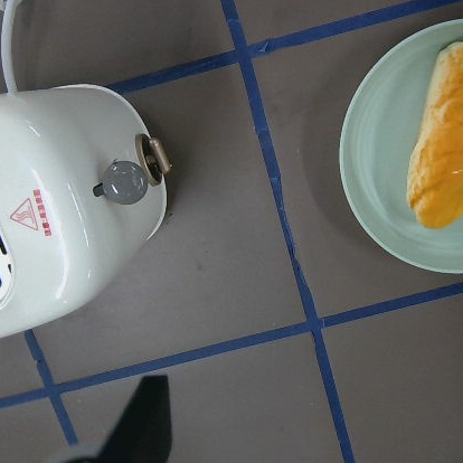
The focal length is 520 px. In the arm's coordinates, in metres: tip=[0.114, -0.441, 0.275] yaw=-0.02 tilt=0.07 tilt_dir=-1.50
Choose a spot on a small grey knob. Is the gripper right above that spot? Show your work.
Small grey knob: at (124, 183)
Where the gripper would land: (298, 211)
Gap right in the picture ≈ -0.099 m
Gap up in the picture ≈ 0.046 m
Picture right, in the arm's axes = (cos(yaw), sin(yaw)) = (cos(-0.02), sin(-0.02)) = (1.000, -0.020)
Picture up, in the arm's axes = (-sin(yaw), cos(yaw)) = (0.020, 1.000)
Move = gap right * picture right + gap up * picture up = -0.099 * (1.000, -0.020) + 0.046 * (0.020, 1.000) = (-0.098, 0.048) m
New position = tip + move = (0.114, -0.441) + (-0.098, 0.048) = (0.016, -0.393) m
Length of the move = sqrt((-0.098)^2 + 0.048^2) = 0.109 m
Lined up (within 0.02 m)? 0.109 >= 0.02, so no
